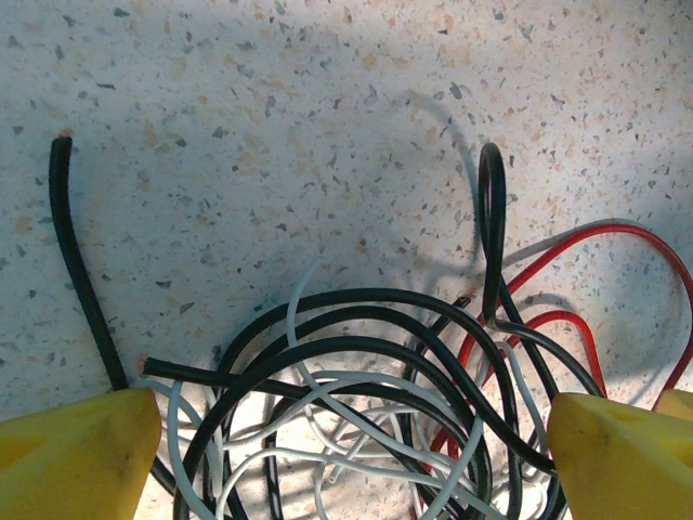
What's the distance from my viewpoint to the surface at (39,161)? ~85mm
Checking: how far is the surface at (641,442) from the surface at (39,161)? ~122mm
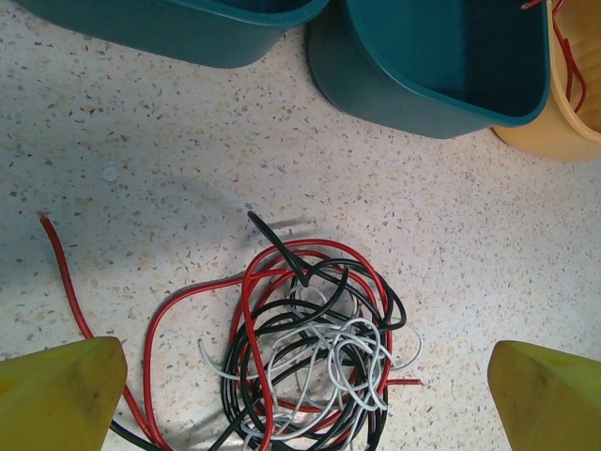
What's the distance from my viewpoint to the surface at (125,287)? ~176mm
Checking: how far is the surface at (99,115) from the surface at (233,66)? ~75mm
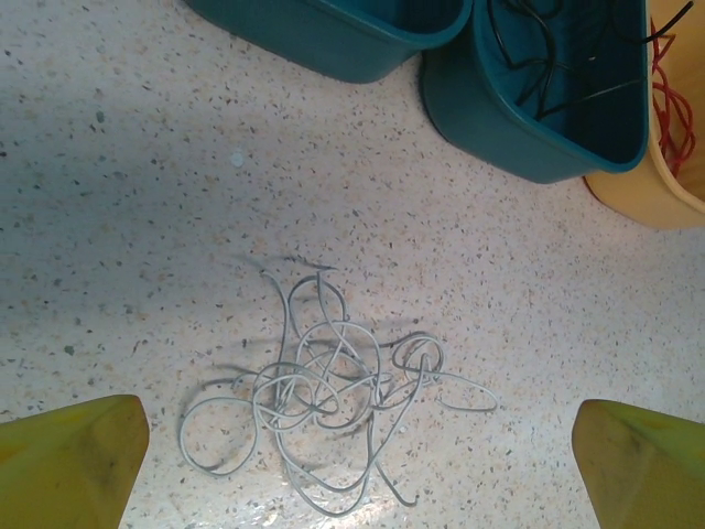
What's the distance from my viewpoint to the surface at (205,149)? ~216mm
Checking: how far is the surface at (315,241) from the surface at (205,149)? ~74mm
